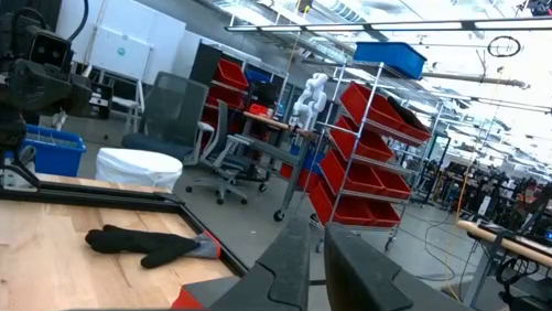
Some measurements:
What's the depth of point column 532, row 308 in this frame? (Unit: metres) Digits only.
1.872
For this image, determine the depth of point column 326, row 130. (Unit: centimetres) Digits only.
342.6
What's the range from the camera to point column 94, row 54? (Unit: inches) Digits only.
159.8
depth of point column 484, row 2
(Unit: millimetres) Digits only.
3955
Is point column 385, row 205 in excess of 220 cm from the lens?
Yes.
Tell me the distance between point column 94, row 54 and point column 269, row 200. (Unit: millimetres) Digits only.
2592
